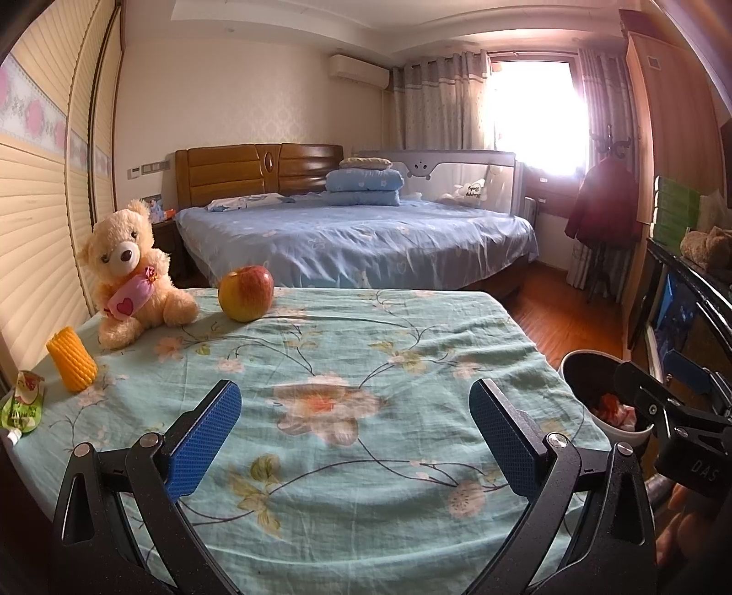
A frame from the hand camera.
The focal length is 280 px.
Checking the wooden headboard seen at (259, 171) against the surface at (466, 205), the farther from the camera turns out to be the wooden headboard seen at (259, 171).
The straight-line distance between the surface at (532, 215) and the surface at (267, 186) is 2.38 m.
Depth comparison of the surface at (214, 382) and the surface at (498, 80): the farther is the surface at (498, 80).
Between the surface at (449, 427) and the surface at (267, 186), the one that comes first in depth is the surface at (449, 427).
The estimated depth of the surface at (571, 215) from the camera is 1.65 m.
The image puts the surface at (532, 215) at a depth of 1.96 m.
